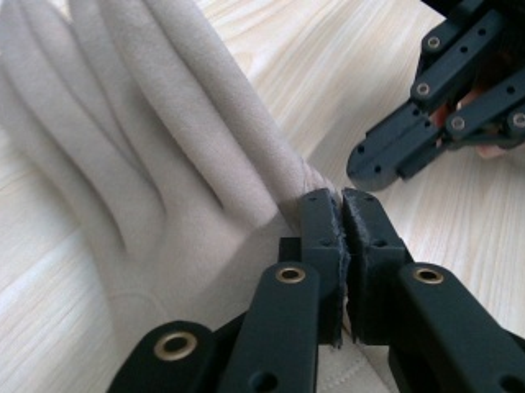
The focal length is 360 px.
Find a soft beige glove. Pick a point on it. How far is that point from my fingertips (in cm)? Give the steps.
Where the fingertips would meet: pixel (335, 220), depth: about 11.4 cm
Soft beige glove: pixel (127, 107), depth: about 13.5 cm
Ahead = object depth - fingertip depth = 13.5 - 11.4 = 2.1 cm
Right of the fingertips: about -7.7 cm
Down from the fingertips: about -4.2 cm
Straight-line distance = sqrt(ahead^2 + right^2 + down^2) = sqrt(2.1^2 + (-7.7)^2 + (-4.2)^2) = 9.0 cm
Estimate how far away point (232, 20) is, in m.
0.228
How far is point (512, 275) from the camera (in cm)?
20.4
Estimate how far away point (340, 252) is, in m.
0.081
